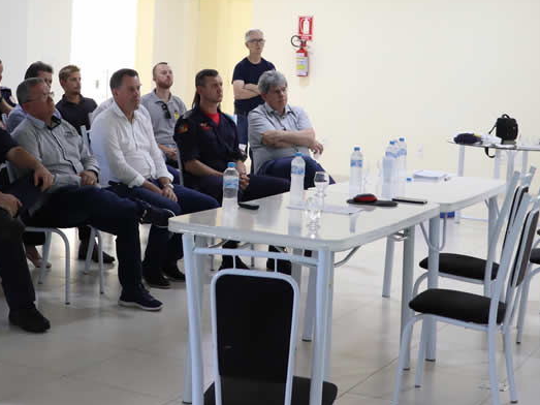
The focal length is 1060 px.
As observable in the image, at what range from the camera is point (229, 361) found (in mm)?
2912

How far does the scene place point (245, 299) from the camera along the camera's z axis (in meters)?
2.83

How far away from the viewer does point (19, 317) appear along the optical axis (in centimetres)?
513

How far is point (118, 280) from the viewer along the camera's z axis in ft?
20.7

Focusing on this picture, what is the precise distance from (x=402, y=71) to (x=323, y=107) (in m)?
1.00

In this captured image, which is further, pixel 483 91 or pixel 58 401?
pixel 483 91

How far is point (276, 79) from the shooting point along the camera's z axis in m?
6.84

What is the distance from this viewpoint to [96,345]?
16.2ft

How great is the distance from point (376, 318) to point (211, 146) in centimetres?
154

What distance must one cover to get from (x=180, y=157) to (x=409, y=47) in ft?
19.3

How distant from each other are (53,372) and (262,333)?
1893mm

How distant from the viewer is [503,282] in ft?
13.6

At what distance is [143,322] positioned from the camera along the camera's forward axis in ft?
17.7

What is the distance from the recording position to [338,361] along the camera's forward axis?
4925 millimetres

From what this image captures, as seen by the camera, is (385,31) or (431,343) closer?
(431,343)

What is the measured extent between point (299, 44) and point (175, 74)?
1631 mm

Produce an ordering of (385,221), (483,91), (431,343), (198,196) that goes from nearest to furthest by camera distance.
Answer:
1. (385,221)
2. (431,343)
3. (198,196)
4. (483,91)

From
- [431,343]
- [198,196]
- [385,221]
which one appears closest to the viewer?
[385,221]

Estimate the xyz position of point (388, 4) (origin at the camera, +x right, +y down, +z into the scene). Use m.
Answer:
(1.32, -2.20, 11.90)

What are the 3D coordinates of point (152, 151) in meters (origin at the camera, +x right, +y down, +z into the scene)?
(-0.70, -0.31, 6.30)

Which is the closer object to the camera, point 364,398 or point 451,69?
point 364,398

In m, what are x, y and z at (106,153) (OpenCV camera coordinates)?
(-0.92, -0.28, 5.91)

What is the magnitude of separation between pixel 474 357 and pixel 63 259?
9.74 ft
